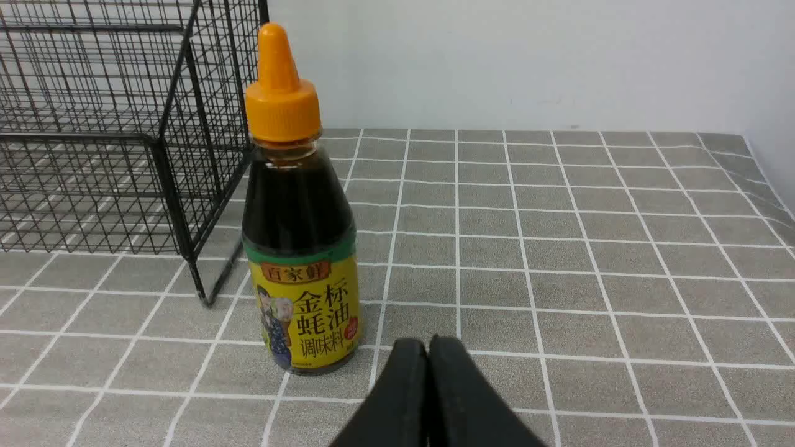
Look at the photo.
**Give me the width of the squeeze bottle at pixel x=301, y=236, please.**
roughly 4.7 centimetres

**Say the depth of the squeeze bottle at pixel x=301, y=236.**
roughly 26.3 centimetres

